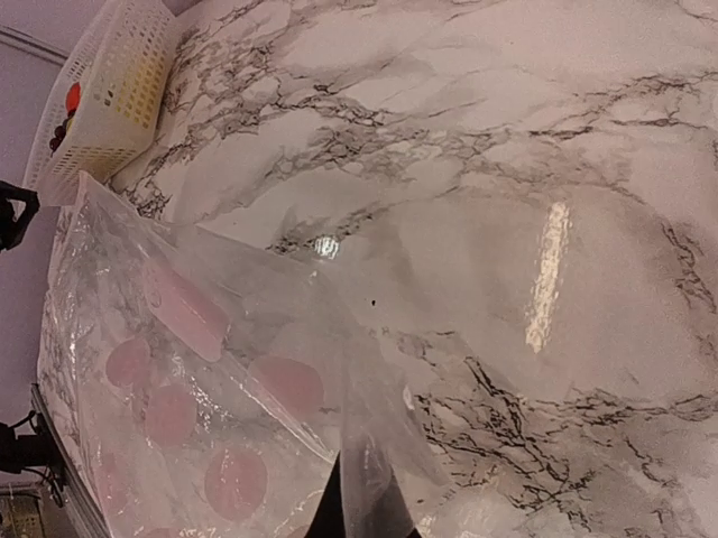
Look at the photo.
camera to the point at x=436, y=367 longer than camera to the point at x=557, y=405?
yes
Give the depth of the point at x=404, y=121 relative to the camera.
around 7.9 in
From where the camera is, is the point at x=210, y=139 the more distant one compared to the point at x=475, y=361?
yes
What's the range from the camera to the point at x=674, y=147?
around 4.7 in
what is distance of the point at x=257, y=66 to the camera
around 11.4 in
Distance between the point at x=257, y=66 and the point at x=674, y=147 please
around 11.8 in
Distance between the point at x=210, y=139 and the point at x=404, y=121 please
around 7.4 in
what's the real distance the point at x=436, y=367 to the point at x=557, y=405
around 2.3 in
